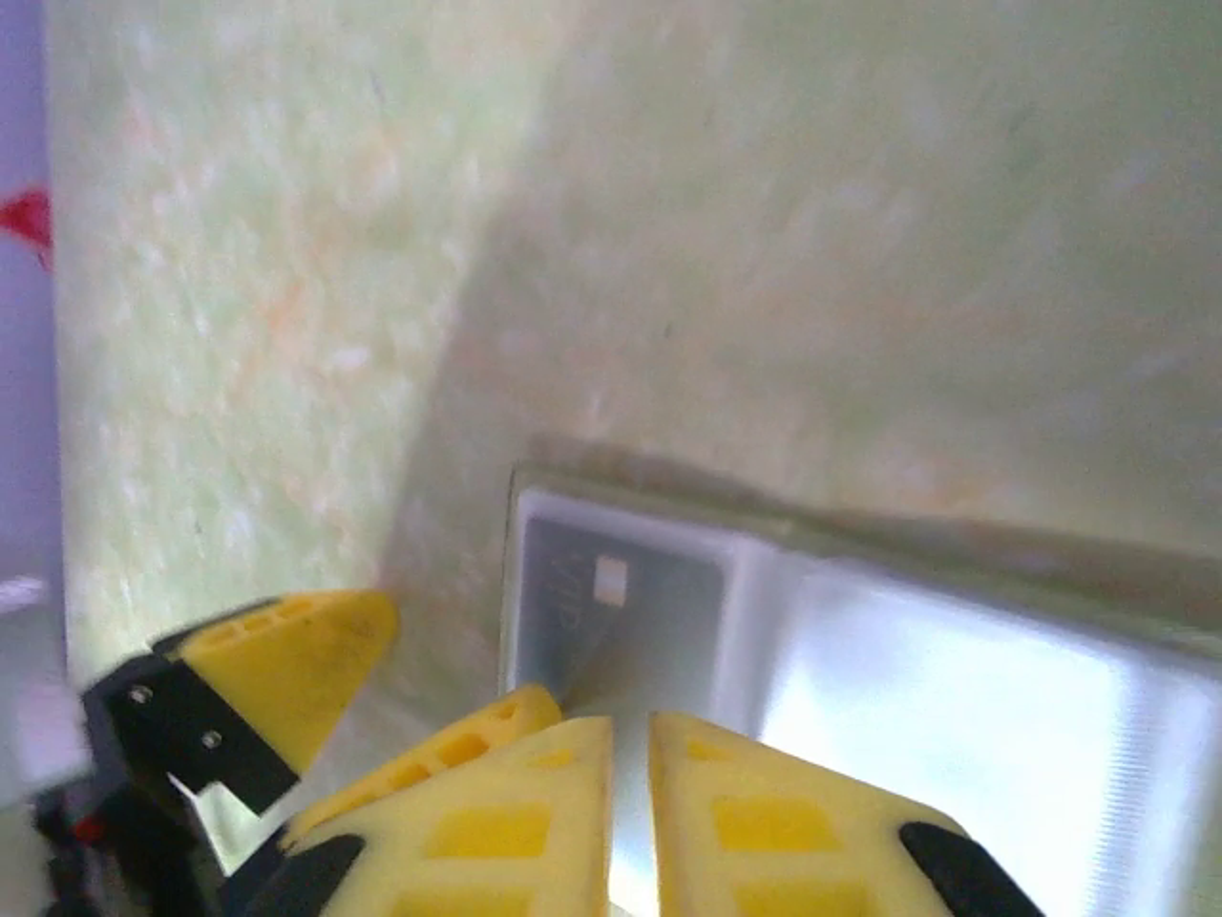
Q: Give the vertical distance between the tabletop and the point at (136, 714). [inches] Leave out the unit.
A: 2.9
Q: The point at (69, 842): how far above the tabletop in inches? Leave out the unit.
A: 4.0
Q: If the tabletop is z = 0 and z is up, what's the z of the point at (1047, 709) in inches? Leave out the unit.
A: 0.6
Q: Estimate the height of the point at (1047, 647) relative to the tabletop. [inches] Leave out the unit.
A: 0.6
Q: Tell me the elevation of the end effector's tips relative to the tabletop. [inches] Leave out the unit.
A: 3.1
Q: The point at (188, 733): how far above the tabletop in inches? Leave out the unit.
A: 2.5
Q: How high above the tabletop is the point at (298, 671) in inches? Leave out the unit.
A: 1.3
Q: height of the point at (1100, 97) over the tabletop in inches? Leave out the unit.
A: 0.0
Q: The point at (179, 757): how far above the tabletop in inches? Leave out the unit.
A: 2.6
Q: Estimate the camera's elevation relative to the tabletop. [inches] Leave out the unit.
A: 5.9
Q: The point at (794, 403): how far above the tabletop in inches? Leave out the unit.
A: 0.0
